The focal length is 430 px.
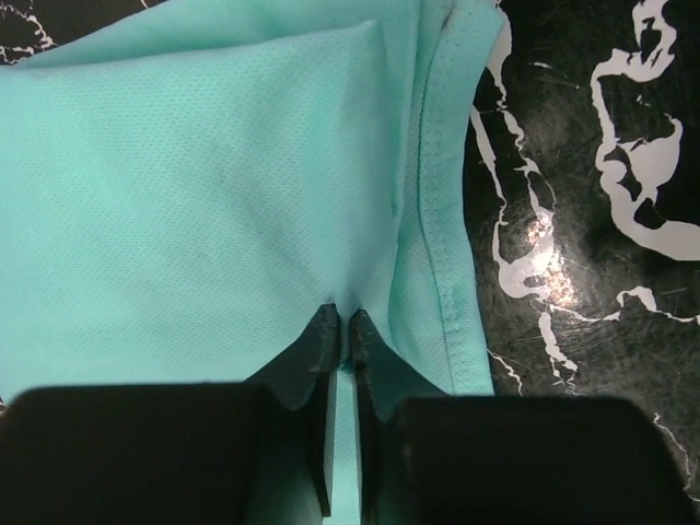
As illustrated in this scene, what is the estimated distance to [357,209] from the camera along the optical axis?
13.4 centimetres

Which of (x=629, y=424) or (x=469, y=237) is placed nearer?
(x=629, y=424)

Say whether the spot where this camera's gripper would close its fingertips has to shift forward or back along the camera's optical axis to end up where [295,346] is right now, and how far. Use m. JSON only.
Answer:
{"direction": "back", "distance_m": 0.043}

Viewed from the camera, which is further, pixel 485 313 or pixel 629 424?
pixel 485 313

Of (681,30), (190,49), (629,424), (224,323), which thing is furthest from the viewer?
(224,323)

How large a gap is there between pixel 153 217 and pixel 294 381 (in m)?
0.098

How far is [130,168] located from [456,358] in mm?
133

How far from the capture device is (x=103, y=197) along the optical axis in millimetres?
152

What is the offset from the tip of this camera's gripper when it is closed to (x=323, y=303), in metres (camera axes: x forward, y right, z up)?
(0.002, -0.008, 0.006)

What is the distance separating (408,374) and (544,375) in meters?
0.092

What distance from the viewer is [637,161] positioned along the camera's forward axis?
0.415ft

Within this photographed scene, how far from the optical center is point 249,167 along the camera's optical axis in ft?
0.457

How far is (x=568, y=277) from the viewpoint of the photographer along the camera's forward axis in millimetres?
143

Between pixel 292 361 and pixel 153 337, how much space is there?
10.0 cm

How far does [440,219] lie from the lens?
14.2 centimetres

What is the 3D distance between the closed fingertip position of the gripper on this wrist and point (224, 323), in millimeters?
48

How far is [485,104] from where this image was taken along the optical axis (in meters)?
0.131

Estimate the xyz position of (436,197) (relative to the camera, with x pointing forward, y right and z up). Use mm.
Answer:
(140, 28, 23)

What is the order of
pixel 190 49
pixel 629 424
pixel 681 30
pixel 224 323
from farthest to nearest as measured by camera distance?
pixel 224 323, pixel 190 49, pixel 681 30, pixel 629 424

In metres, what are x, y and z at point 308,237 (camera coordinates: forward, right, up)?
(0.144, -0.014, 0.010)

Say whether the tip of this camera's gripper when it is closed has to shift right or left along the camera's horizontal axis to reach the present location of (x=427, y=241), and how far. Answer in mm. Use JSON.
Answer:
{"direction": "right", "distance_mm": 27}

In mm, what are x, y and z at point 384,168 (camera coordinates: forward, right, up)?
(133, 10, 31)

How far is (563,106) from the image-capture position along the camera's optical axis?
0.126 metres

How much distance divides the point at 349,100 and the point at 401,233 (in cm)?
4.7

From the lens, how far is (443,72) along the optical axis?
4.99 inches

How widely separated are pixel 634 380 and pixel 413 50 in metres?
0.135
